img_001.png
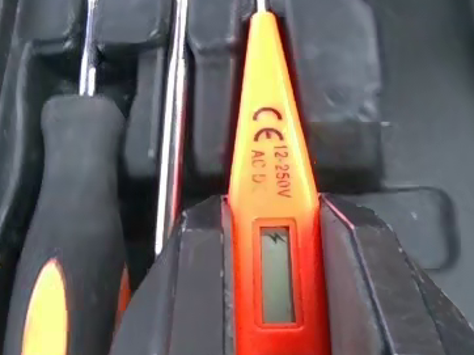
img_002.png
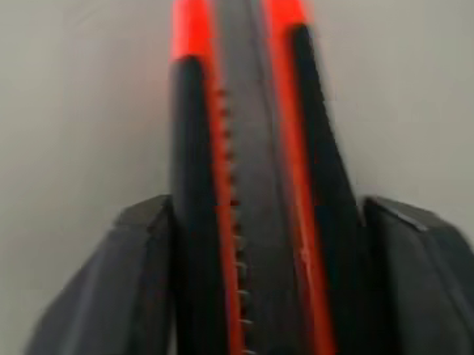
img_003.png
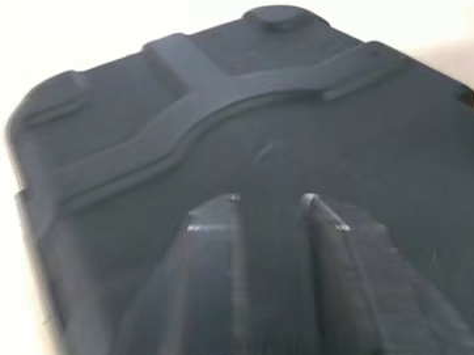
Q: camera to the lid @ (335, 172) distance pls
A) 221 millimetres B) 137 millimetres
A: B
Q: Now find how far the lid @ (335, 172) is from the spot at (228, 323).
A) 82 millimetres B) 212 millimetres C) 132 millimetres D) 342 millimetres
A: A
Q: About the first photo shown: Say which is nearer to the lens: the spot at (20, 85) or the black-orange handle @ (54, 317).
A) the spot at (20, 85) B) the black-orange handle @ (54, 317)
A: B
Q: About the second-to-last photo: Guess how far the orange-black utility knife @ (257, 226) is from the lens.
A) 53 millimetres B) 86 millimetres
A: B
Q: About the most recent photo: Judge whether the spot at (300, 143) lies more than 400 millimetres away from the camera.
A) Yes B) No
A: B
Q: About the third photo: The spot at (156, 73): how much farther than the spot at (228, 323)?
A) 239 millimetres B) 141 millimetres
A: B
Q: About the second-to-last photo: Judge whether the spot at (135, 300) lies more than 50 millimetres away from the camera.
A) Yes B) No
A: A
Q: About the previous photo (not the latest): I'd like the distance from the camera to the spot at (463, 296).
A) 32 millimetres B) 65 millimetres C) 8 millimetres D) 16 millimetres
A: B
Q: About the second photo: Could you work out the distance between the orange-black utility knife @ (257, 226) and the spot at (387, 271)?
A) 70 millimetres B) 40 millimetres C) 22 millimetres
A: C
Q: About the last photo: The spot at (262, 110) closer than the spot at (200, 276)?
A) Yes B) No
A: B
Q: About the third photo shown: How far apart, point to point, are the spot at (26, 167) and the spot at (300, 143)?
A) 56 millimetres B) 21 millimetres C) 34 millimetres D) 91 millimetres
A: D
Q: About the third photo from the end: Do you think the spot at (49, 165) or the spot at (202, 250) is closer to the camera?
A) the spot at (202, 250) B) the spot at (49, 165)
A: A
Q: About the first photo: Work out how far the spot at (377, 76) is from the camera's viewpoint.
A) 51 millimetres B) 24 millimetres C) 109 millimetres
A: C
